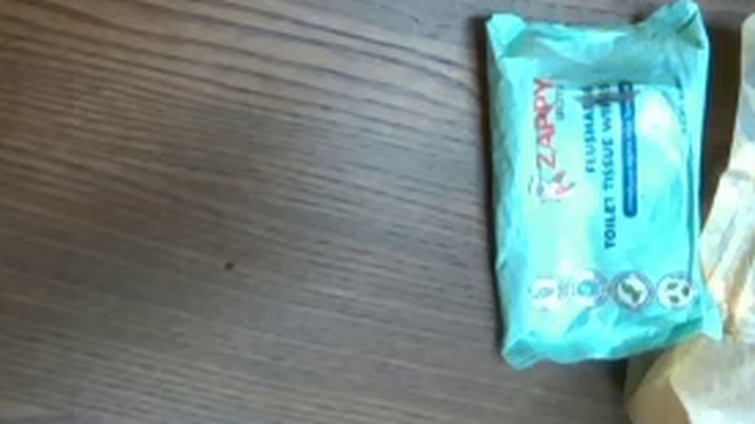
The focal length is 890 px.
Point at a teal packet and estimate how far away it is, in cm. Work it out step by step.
Pixel: (594, 86)
Endpoints: (595, 27), (611, 358)
Apparent size = √((611 - 595)² + (358 - 27)²) = 331 px
Physical size ≈ 11.9 cm
Depth = focal length · physical size / apparent size = 890 · 11.9 / 331 = 32.0 cm
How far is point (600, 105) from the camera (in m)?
0.304
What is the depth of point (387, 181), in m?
0.327
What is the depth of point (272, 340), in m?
0.327
